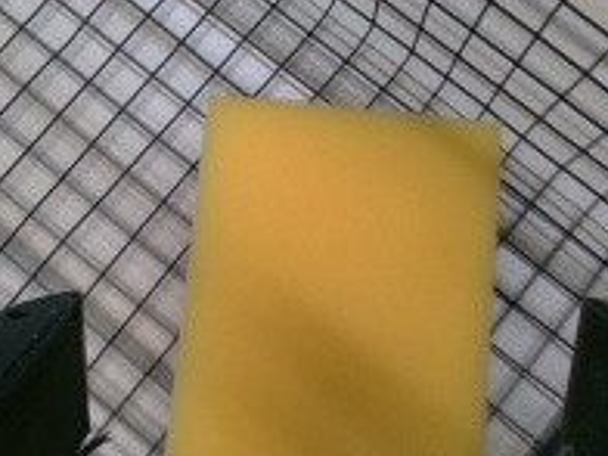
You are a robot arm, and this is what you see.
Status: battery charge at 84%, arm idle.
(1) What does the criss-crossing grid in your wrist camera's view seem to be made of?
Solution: Dark metal wire
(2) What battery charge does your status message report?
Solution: 84%
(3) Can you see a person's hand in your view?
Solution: No
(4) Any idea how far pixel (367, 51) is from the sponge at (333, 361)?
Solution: 4 inches
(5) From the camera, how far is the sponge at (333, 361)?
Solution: 6 inches
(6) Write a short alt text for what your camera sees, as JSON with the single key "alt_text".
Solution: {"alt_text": "A yellow sponge-like block on a dark wire grid, with dark gripper fingers at the left and right edges."}
